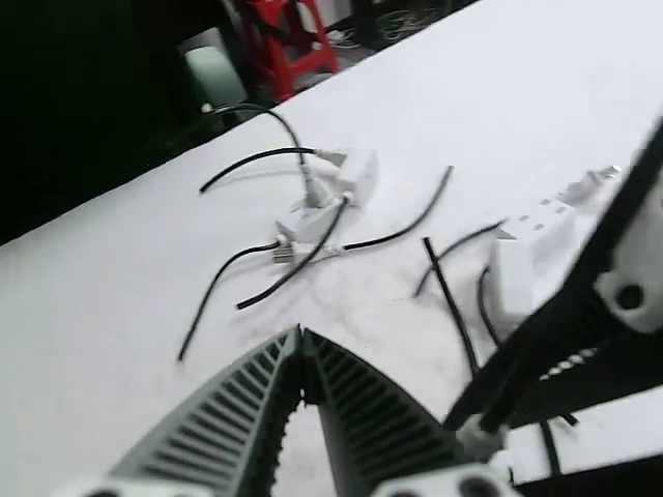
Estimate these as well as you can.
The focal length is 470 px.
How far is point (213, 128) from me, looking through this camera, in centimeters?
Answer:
61.2 centimeters.
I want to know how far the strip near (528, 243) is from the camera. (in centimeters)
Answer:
30.6 centimeters.
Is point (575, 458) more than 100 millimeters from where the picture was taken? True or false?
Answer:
True.
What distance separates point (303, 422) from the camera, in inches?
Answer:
10.8 inches.
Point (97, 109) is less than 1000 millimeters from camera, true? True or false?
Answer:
True.
